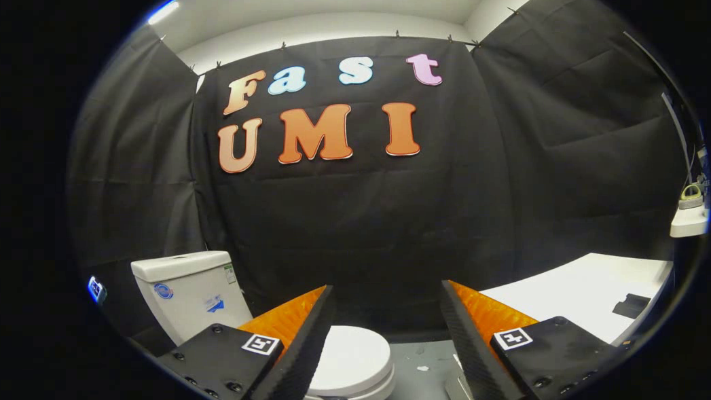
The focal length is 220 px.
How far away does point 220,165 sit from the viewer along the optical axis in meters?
1.20

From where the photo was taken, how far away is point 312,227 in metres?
1.14

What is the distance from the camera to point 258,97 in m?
1.17

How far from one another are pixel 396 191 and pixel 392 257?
389 mm

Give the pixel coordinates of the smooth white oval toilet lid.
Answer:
[352,360]

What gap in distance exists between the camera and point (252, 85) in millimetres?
1177

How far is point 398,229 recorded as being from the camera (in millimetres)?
1084

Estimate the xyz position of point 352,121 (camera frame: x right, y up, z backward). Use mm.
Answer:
(-25, 481, -1102)

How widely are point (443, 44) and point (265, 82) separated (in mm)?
1280

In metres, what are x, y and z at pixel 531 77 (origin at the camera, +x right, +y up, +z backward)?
(0.969, 0.817, -0.728)

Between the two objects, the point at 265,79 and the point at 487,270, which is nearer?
the point at 487,270

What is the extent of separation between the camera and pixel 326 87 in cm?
112.2

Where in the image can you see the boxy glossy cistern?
[187,291]

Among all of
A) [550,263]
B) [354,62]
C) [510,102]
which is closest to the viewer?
[550,263]

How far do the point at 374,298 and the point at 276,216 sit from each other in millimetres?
751

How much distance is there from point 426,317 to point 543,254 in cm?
79.2

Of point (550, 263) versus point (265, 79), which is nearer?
point (550, 263)

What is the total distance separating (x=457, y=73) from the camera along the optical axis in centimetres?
104.3

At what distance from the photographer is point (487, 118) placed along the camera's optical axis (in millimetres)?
994
